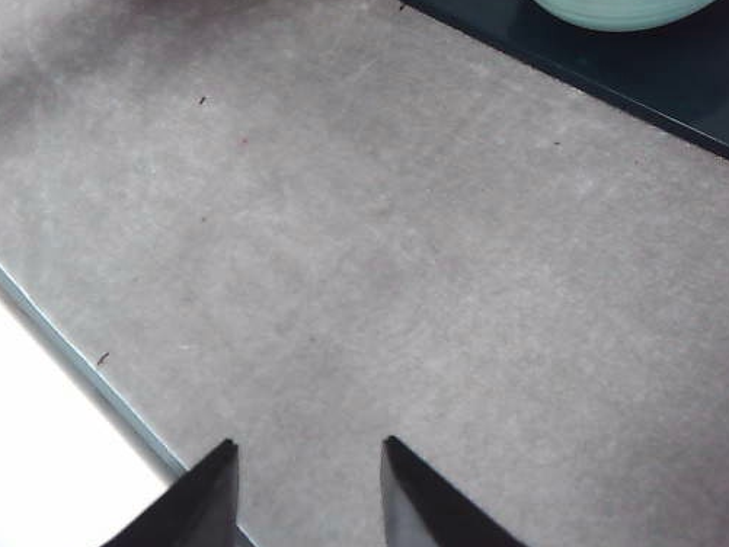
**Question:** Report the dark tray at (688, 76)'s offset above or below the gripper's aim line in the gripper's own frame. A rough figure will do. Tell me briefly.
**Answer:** Around 6 cm up, I think.

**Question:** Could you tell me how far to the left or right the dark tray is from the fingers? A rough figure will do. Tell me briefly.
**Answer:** Looks like 17 cm right.

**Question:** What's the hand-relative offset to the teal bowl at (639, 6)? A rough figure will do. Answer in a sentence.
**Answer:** The teal bowl is 13 cm right, 9 cm up and 18 cm forward.

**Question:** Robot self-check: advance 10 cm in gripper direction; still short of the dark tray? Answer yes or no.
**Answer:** yes

